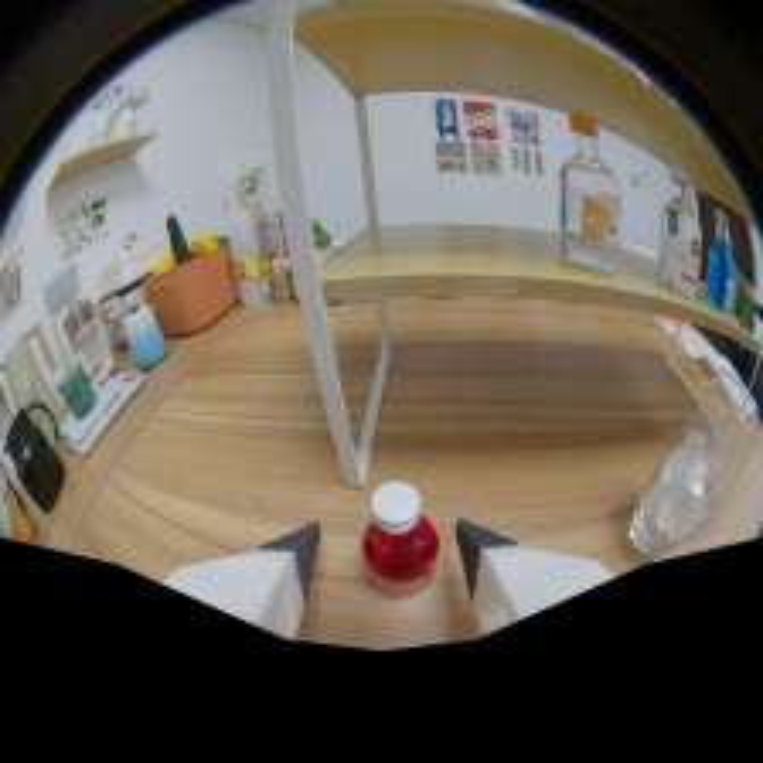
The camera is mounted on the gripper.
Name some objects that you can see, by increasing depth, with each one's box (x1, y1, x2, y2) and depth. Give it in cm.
- clear glass bottle: [559, 112, 620, 272], 9.6 cm
- red bottle with white cap: [364, 480, 439, 600], 11.2 cm
- wooden wall shelf: [320, 225, 756, 347], 14.3 cm
- blue and white jar: [123, 307, 167, 371], 40.1 cm
- orange basket: [143, 245, 238, 337], 46.9 cm
- clear glass bottle: [259, 211, 293, 303], 49.2 cm

